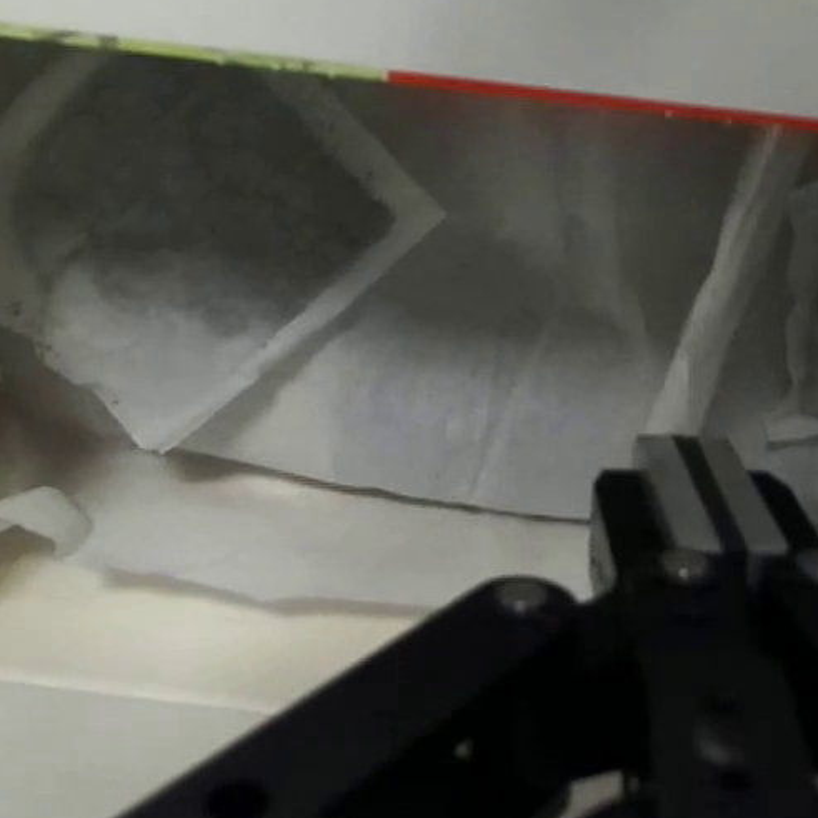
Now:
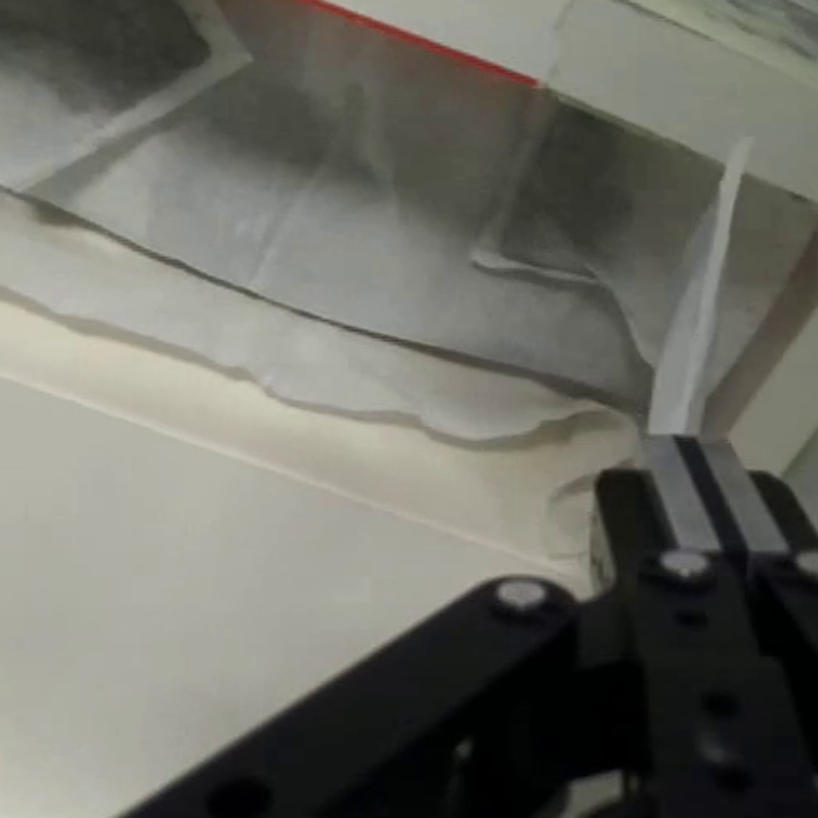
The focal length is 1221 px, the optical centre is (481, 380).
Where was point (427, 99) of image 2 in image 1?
[666, 216]
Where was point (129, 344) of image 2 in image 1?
[347, 614]
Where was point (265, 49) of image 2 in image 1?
[456, 198]
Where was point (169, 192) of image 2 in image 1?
[356, 406]
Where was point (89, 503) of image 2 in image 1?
out of view
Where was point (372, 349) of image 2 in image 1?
hidden
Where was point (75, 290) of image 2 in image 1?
[264, 560]
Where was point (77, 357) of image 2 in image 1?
[289, 649]
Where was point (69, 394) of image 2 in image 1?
hidden
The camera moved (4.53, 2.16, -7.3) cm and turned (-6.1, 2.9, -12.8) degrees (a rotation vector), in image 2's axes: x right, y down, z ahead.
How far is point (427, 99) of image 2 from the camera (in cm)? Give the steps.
Match in image 1: (666, 216)
Lens distortion: small
Corrected for the turn = (666, 216) rotated by (6.1, -2.9, 12.8) degrees = (653, 123)
Parallax in x = 653 - 427 = 226 px
Pixels from centre = 653 - 481 = 172 px
Depth = (focal length · move right - pixels from centre · move ahead) / parallax = (1221 · 4.53 - 172 · (-7.3)) / 226 = (5531.13 - (-1255.6)) / 226 = 6786.73 / 226 = 30.0 cm
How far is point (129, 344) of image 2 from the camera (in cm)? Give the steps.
Match in image 1: (347, 614)
Lens distortion: small
Corrected for the turn = (347, 614) rotated by (6.1, -2.9, 12.8) degrees = (253, 442)
Parallax in x = 253 - 129 = 124 px
Pixels from centre = 253 - 481 = -228 px
Depth = (focal length · move right - pixels from centre · move ahead) / parallax = (1221 · 4.53 - (-228) · (-7.3)) / 124 = (5531.13 - 1664.4) / 124 = 3866.73 / 124 = 31.2 cm
